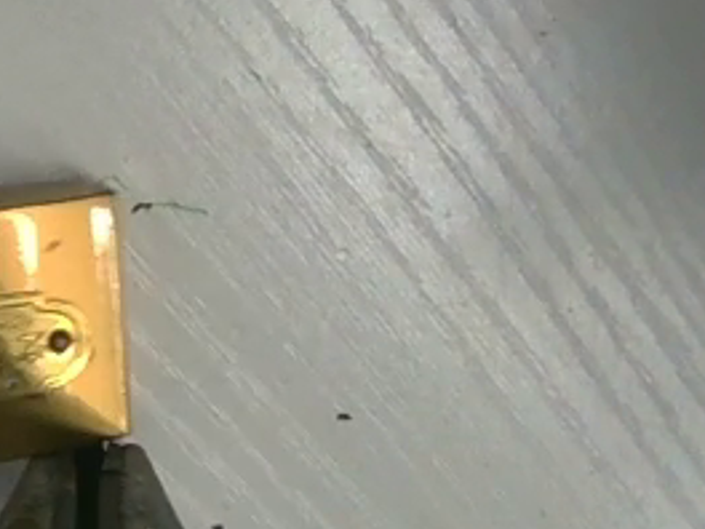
Prompt: When you look at this picture and think about how far things are from the camera, which would you say is nearer, the surface at (289, 6) or the surface at (684, 404)?
Response: The surface at (289, 6)

Prompt: What distance is the surface at (436, 132) from the camera at? Roughly is fine.
Response: 15 centimeters

Prompt: Say the depth of the surface at (388, 351). Roughly is fine.
Response: 15 centimeters

Prompt: How far does the surface at (548, 137) lie from the point of view of this shot? Roughly is fine.
Response: 15 centimeters

Prompt: Along the viewing direction, how far away is the surface at (610, 284)? Roughly is fine.
Response: 16 centimeters

Prompt: I'm wondering how far the surface at (252, 94) is from the surface at (548, 137). Roughly is fine.
Response: 4 centimeters

